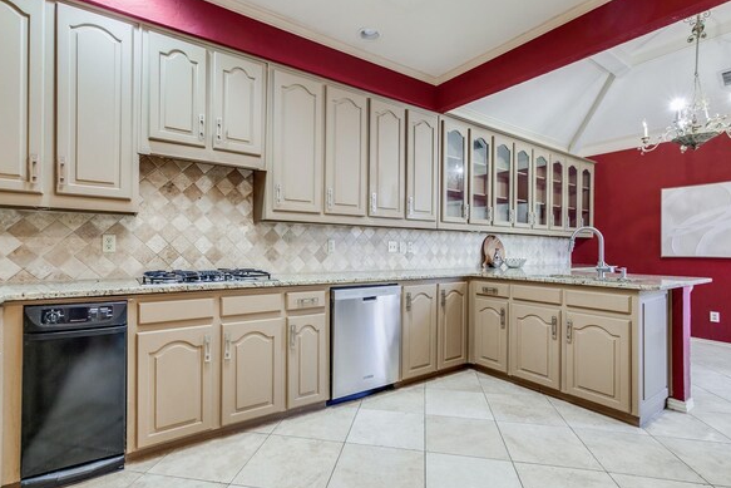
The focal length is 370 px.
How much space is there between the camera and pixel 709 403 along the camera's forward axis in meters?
2.66

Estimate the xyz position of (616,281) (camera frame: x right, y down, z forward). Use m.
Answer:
(1.68, 0.25, 2.46)

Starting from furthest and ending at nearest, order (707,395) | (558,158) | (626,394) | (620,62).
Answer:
(558,158) → (620,62) → (707,395) → (626,394)

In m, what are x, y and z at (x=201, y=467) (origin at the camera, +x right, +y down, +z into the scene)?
(-0.83, 1.12, 1.85)

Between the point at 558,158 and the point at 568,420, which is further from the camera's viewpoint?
the point at 558,158

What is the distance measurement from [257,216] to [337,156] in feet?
2.54

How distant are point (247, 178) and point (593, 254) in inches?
194

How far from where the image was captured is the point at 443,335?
3.16 meters

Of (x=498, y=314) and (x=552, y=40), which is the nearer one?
(x=552, y=40)

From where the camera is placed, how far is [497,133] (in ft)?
13.1

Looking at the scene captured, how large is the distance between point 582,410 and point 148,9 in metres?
3.74

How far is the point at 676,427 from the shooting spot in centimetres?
232

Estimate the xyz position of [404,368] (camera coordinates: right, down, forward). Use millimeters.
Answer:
(307, 978, 2898)

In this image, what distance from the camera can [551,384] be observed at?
2758 millimetres

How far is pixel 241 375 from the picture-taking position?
7.11 ft

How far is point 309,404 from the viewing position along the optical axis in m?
2.43

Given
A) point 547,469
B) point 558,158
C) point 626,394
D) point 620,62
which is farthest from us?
point 558,158

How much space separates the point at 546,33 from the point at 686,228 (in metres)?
3.38

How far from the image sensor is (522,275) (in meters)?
3.05

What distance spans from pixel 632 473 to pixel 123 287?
2679 millimetres

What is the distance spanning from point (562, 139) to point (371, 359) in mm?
4014

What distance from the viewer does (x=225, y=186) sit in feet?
8.76

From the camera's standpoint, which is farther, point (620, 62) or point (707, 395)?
point (620, 62)
